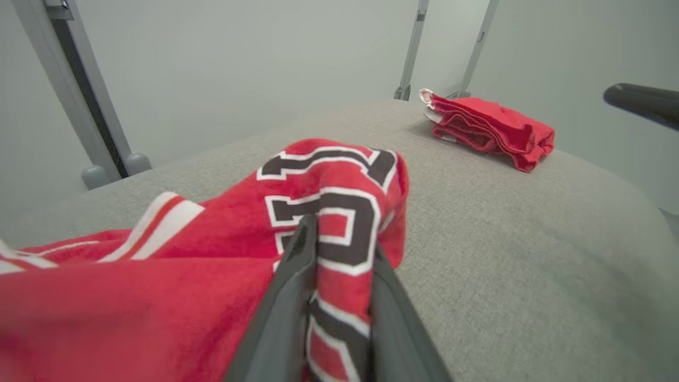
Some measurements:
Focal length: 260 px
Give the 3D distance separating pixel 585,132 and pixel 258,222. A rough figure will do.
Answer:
About 1.01m, straight-line.
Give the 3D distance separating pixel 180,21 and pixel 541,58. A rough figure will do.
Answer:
About 0.99m, straight-line.
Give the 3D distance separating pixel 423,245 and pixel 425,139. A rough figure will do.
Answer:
About 0.21m, straight-line.
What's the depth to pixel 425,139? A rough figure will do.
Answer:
Maybe 0.36m.
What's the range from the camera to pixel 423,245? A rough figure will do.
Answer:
0.20m from the camera.
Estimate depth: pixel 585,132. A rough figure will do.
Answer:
Around 0.74m.
